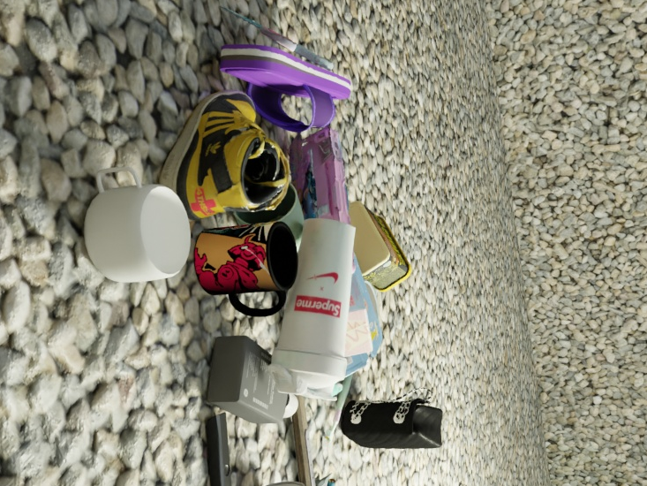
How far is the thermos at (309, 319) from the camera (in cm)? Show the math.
Edges: (318, 218), (307, 394)
Physical span parallel to the image plane ≈ 22.2 cm
Apparent span = √((318 - 307)² + (394 - 218)²) = 176 px
Focal length ≈ 810 px
Distance = focal length × physical span / apparent span = 810 × 22.2 / 176 = 102.2 cm
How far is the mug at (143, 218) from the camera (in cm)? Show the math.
Edges: (128, 167), (128, 283)
Physical span parallel to the image plane ≈ 11.3 cm
Apparent span = 283 - 167 = 116 px
Distance = focal length × physical span / apparent span = 810 × 11.3 / 116 = 78.9 cm
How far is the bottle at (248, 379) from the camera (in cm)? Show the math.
Edges: (204, 397), (289, 397)
Physical span parallel to the image plane ≈ 11.0 cm
Apparent span = 289 - 204 = 85 px
Distance = focal length × physical span / apparent span = 810 × 11.0 / 85 = 104.8 cm
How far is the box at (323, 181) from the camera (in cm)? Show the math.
Edges: (327, 126), (339, 221)
Physical span parallel to the image plane ≈ 13.6 cm
Apparent span = √((339 - 327)² + (221 - 126)²) = 96 px
Distance = focal length × physical span / apparent span = 810 × 13.6 / 96 = 114.8 cm
